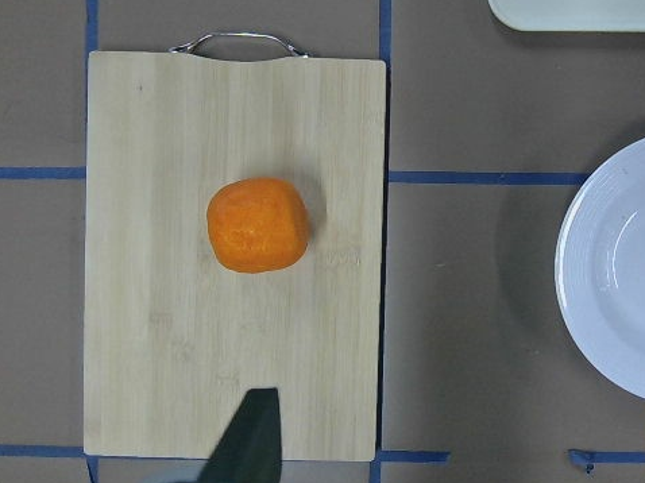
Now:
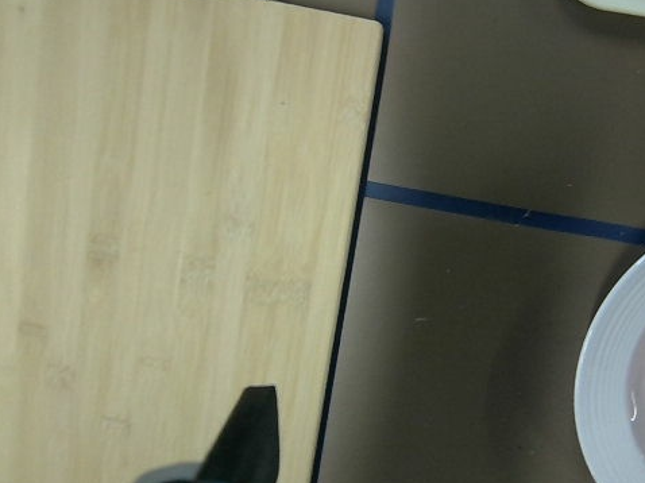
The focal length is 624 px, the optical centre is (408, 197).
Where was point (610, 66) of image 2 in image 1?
[539, 68]
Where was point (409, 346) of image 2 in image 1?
[436, 284]
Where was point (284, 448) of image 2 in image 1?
[356, 377]
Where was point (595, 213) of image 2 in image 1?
[549, 167]
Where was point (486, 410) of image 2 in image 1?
[499, 323]
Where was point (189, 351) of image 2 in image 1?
[278, 313]
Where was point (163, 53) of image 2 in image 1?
[239, 103]
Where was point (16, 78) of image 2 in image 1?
[137, 136]
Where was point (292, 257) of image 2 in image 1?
[344, 230]
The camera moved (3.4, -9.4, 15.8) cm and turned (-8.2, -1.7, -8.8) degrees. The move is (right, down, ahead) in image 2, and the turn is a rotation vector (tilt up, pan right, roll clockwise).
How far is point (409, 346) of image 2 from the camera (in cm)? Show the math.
Same point in image 1: (436, 284)
Lens distortion: small
Corrected for the turn = (436, 284) rotated by (8.2, 1.7, 8.8) degrees = (447, 199)
Parallax in y = 199 − 346 = -147 px
Pixels from centre = 199 − 197 = 2 px
Depth = (focal length × move down − pixels from centre × move ahead) / parallax = (624 × (-9.4) − 2 × 15.8) / (-147) = (-5865.6 − 31.6) / (-147) = -5897.2 / (-147) = 40.1 cm
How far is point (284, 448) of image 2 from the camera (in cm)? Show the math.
Same point in image 1: (356, 377)
Lens distortion: small
Corrected for the turn = (356, 377) rotated by (8.2, 1.7, 8.8) degrees = (356, 275)
Parallax in y = 275 − 448 = -173 px
Pixels from centre = 275 − 197 = 78 px
Depth = (focal length × move down − pixels from centre × move ahead) / parallax = (624 × (-9.4) − 78 × 15.8) / (-173) = (-5865.6 − 1232.4) / (-173) = -7098 / (-173) = 41.0 cm
